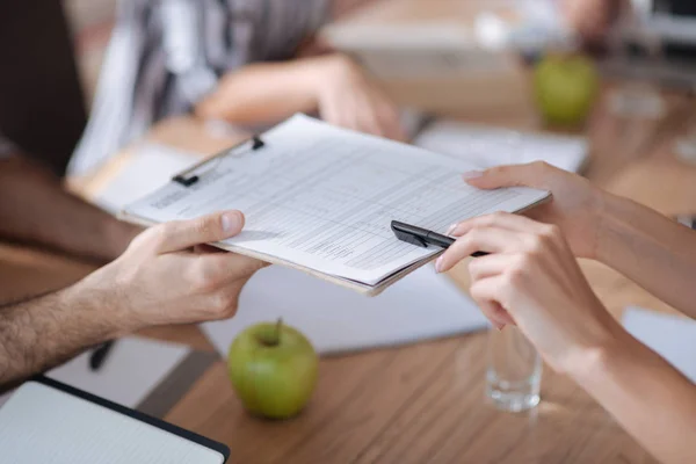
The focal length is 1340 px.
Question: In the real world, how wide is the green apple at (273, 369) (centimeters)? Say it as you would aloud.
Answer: seven centimetres

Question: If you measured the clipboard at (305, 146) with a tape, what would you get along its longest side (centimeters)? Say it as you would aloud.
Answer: thirty-five centimetres

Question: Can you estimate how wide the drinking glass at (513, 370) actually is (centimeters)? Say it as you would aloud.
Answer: five centimetres

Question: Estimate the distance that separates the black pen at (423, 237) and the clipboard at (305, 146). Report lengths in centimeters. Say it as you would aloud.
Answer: twenty centimetres

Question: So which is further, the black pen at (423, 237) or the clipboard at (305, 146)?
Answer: the clipboard

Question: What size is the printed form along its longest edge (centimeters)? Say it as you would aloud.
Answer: thirty-three centimetres

